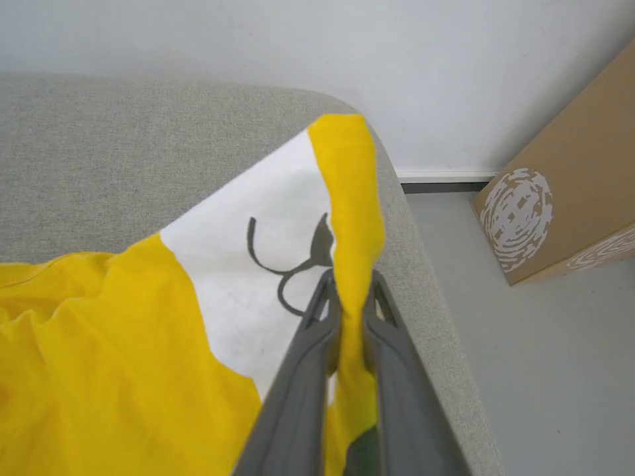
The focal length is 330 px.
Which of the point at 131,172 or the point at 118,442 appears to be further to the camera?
the point at 131,172

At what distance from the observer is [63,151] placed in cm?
26.6

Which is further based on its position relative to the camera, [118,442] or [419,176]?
[419,176]

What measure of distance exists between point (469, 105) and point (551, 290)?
0.47m

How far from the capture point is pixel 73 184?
0.25 meters

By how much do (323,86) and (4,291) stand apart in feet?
1.49

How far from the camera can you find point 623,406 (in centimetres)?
59.4

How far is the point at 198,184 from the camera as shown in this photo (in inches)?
10.76

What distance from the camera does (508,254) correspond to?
691 mm

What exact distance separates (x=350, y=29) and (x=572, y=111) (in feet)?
1.40

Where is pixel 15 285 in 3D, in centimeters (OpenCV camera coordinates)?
(-14.9, 2.3, 17.1)

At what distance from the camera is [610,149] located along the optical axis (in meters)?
0.47

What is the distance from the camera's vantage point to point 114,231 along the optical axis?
9.33 inches

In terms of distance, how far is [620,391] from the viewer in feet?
2.00

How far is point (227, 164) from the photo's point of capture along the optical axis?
292mm

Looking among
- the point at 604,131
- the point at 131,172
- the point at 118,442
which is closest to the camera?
the point at 118,442

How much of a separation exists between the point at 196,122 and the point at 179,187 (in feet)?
0.27

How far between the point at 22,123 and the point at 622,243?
873 mm

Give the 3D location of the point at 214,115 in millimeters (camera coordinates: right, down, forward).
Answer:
(-99, -119, 325)

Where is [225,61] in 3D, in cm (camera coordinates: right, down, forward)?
(-12.3, -23.7, 44.7)

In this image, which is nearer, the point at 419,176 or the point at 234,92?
the point at 234,92

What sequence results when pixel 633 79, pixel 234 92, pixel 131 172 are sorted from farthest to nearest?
pixel 633 79 → pixel 234 92 → pixel 131 172

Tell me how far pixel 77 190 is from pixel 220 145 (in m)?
0.11
